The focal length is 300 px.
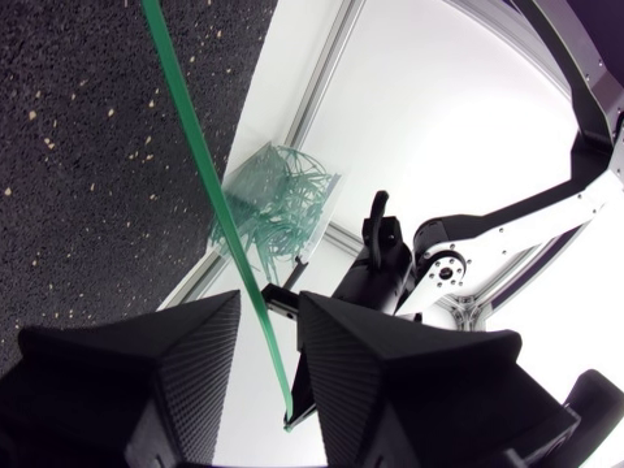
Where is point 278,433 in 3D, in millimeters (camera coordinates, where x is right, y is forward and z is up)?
(-50, 469, -382)

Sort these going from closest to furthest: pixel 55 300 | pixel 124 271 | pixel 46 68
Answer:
pixel 46 68 < pixel 55 300 < pixel 124 271

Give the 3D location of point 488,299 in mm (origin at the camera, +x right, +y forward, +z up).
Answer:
(569, 811, -212)

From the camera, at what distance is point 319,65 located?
1.915 feet

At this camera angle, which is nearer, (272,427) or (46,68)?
(46,68)

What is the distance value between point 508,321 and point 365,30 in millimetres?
908

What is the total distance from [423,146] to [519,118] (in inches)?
10.51

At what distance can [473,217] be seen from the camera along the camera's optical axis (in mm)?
254

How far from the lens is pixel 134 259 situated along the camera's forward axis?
27.1 cm

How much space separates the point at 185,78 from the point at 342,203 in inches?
26.32

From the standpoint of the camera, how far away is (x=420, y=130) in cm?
64.6

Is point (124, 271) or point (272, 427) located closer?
point (124, 271)

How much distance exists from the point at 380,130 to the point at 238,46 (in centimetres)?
50.6

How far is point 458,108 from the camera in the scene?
0.583 m

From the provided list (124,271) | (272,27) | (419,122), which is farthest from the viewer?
(419,122)

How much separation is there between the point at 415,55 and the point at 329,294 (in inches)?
24.17

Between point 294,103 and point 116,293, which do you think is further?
point 294,103

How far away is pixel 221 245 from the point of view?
0.508 metres

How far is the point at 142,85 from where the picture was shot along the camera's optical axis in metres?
0.153

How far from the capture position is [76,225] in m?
0.158

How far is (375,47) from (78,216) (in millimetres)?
647

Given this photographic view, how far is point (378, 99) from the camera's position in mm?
632

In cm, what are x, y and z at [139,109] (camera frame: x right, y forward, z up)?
(-11.6, 16.5, 8.5)
